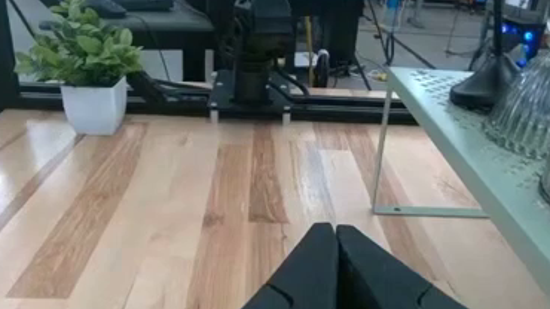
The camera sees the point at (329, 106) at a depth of 77.3 centimetres.
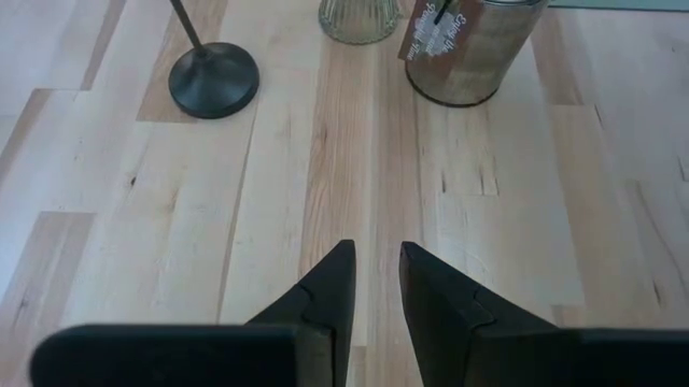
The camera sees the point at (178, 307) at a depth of 20.8 centimetres.
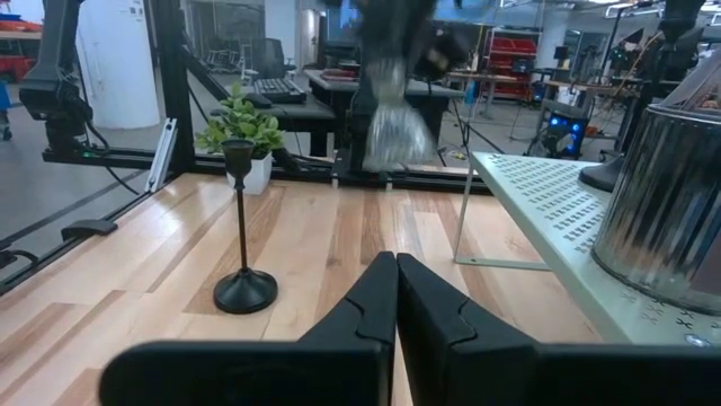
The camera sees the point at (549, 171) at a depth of 38.9 centimetres.
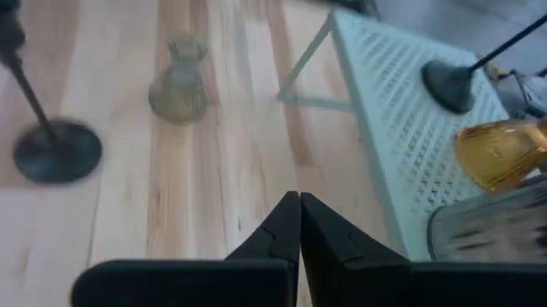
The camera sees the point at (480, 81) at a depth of 35.0 centimetres.
